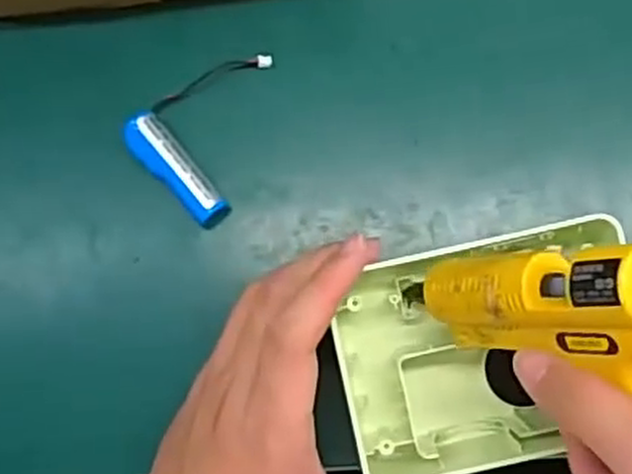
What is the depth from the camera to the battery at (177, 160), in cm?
41.6
